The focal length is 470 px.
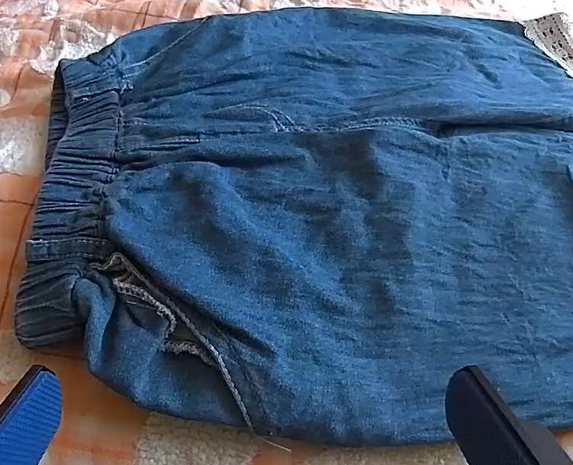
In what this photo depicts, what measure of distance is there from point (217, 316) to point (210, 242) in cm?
3.9

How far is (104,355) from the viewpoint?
0.162 metres

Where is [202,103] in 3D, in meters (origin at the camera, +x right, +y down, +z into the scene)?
(-0.050, -0.078, 0.274)

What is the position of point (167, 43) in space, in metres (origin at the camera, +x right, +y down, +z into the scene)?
(-0.086, -0.141, 0.323)

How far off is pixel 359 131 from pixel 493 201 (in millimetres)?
86

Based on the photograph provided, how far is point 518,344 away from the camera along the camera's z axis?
199 millimetres

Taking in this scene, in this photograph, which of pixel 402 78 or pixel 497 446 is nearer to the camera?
pixel 497 446

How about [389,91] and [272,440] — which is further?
[389,91]

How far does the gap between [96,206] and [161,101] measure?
95 millimetres

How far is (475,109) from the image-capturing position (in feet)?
0.958

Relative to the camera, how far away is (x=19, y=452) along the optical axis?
8.1cm

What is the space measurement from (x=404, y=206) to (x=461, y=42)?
0.862 feet

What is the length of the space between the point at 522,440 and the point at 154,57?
1.046ft

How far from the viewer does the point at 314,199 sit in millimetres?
231

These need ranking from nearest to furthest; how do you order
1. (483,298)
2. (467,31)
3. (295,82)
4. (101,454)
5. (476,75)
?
(101,454), (483,298), (295,82), (476,75), (467,31)

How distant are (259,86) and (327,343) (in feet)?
0.594

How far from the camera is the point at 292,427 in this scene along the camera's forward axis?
163mm

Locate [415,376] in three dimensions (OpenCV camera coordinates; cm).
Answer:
(5.5, 6.0, 18.7)

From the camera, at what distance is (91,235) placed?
0.628 feet

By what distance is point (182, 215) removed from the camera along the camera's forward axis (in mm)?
210

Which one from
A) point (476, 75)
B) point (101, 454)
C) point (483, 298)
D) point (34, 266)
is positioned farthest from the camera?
point (476, 75)

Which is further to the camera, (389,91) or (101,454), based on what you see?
(389,91)

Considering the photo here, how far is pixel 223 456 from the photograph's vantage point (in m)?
0.170
